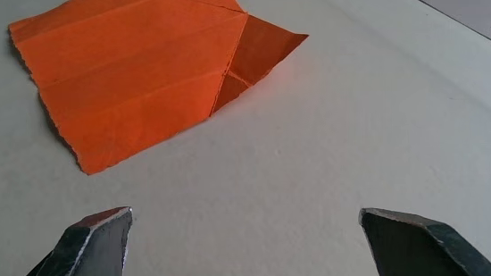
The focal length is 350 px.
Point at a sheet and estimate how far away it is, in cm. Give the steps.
Location: (146, 53)
Opposite edges: (43, 104), (239, 5)
Span in the image = sqrt((239 - 43)^2 + (104 - 5)^2) = 220 px
Actual span: about 14.4 cm
Distance from the camera = focal length * actual span / span in the image = 350 * 14.4 / 220 = 22.9 cm
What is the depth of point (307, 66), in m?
0.21
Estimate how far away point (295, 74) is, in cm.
21.1
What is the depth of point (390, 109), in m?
0.20
